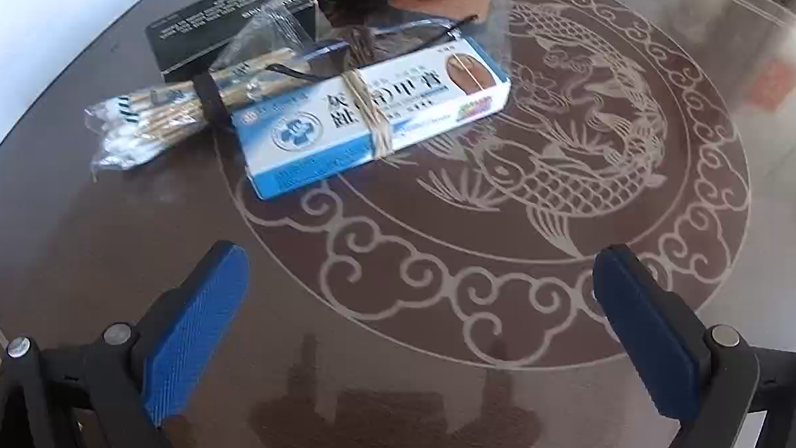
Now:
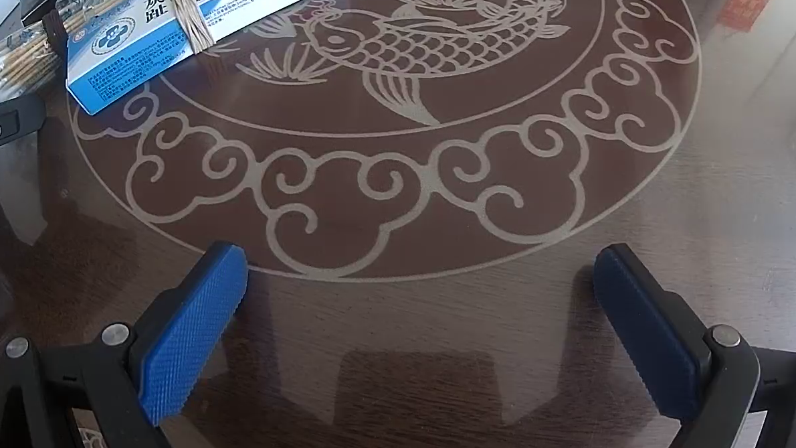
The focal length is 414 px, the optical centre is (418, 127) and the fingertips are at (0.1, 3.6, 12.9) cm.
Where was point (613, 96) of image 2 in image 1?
[691, 239]
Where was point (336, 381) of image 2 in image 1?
[514, 436]
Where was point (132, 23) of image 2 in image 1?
[318, 123]
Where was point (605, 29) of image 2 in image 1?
[689, 179]
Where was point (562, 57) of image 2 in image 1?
[660, 205]
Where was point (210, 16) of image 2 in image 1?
[397, 132]
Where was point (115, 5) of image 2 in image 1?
[286, 91]
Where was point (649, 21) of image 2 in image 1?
[719, 171]
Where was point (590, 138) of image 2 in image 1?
[674, 272]
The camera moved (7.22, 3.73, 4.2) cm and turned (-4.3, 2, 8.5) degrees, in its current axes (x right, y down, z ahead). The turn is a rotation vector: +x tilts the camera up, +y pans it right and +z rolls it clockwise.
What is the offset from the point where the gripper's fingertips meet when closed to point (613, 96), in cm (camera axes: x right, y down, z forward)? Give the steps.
Match in image 1: (691, 239)
Lens distortion: too large to triangulate
Depth ≈ 15.1 cm
Right of the camera ≈ 7.8 cm
Down from the camera ≈ -1.2 cm
Offset = (right, down, depth) − fingertips = (7.8, -1.2, 15.1) − (0.1, 3.6, 12.9) = (7.7, -4.8, 2.2) cm
Between the fingers? no
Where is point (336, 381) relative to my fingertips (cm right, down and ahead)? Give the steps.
Match in image 1: (514, 436)
Lens distortion: too large to triangulate
Depth ≈ 9.4 cm
Right of the camera ≈ -2.2 cm
Down from the camera ≈ 6.8 cm
Offset = (right, down, depth) − fingertips = (-2.2, 6.8, 9.4) − (0.1, 3.6, 12.9) = (-2.3, 3.2, -3.5) cm
Between the fingers? no
